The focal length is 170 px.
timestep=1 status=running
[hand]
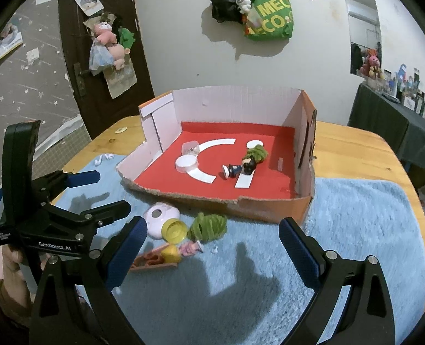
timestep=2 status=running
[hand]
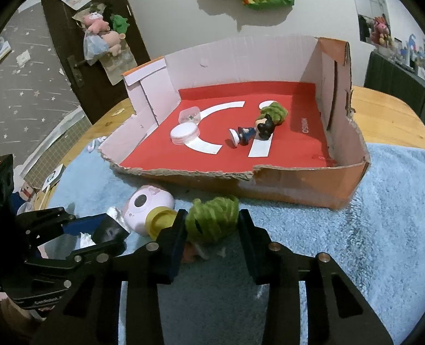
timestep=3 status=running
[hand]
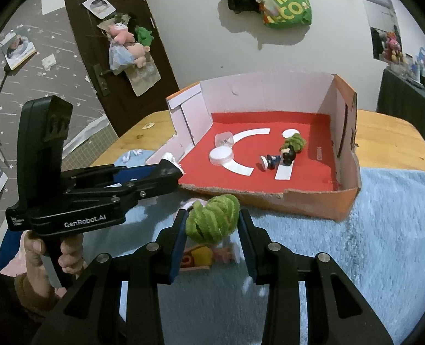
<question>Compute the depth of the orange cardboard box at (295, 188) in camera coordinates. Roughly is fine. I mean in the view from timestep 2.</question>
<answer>99 mm</answer>
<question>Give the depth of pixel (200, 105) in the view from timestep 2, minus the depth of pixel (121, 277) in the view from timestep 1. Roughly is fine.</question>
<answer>227 mm</answer>
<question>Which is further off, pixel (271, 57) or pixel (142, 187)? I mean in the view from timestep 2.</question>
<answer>pixel (271, 57)</answer>
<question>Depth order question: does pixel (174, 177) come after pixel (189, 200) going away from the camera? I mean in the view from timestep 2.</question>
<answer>no</answer>
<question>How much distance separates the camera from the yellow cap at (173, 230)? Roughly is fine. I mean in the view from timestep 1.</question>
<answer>185 mm</answer>
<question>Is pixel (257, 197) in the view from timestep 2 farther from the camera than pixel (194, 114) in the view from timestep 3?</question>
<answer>no</answer>
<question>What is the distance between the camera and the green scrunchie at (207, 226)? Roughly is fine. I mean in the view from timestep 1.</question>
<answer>164 mm</answer>
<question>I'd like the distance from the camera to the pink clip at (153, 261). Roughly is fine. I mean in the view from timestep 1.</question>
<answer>161 mm</answer>
